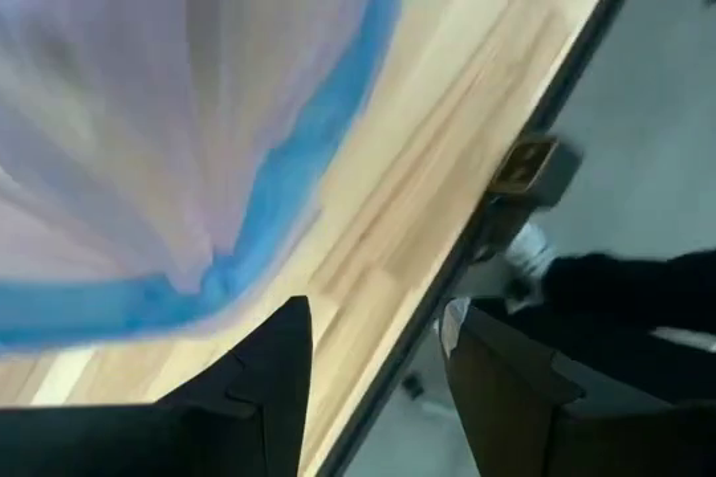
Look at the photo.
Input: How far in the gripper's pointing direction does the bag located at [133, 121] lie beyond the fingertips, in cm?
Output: 18.2 cm.
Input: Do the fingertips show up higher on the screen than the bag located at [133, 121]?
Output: No.
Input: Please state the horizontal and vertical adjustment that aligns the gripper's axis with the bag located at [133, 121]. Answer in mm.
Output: Left 142 mm and up 35 mm.
